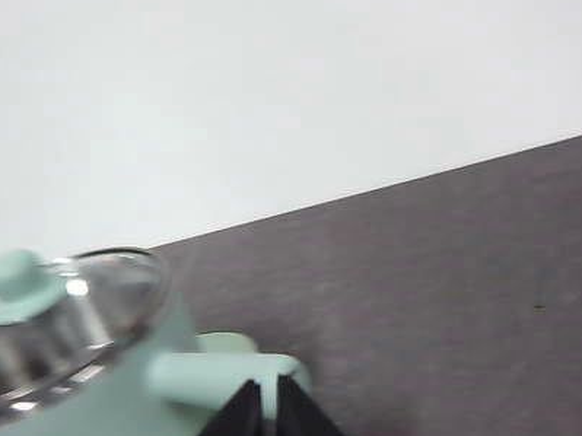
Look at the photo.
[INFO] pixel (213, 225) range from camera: 81.4 cm.
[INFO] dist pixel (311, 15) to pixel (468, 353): 40.5 cm.
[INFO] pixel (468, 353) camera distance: 46.3 cm.
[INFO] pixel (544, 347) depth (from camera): 44.6 cm.
